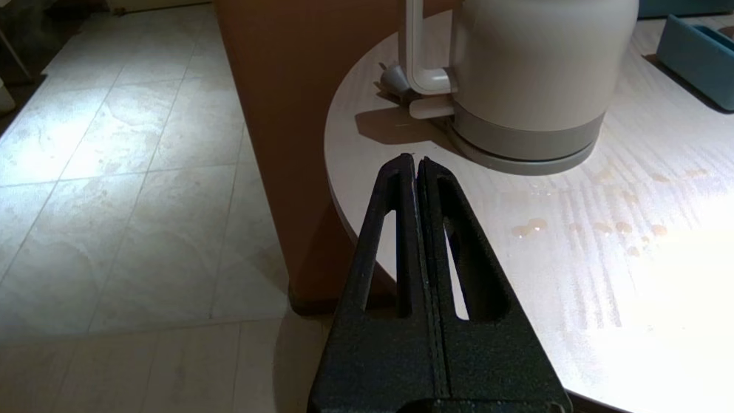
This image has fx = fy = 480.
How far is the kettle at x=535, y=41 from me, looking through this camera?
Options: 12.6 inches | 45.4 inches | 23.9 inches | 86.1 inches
12.6 inches

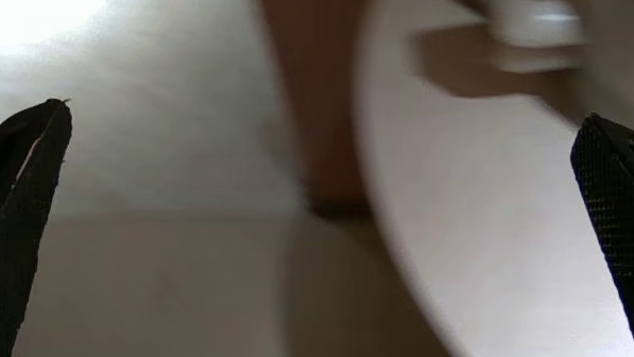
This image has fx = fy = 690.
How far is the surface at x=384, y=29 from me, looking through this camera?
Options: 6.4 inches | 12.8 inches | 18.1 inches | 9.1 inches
18.1 inches

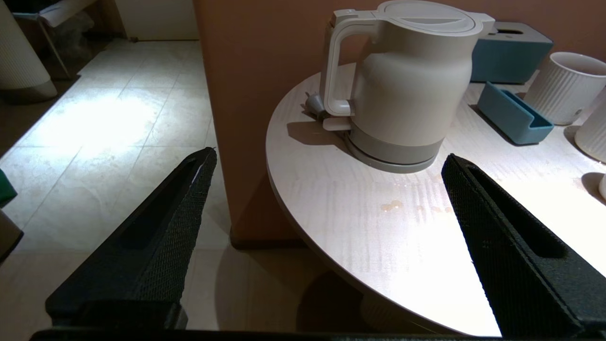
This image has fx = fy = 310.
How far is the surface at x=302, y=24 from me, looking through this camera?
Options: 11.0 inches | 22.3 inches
22.3 inches

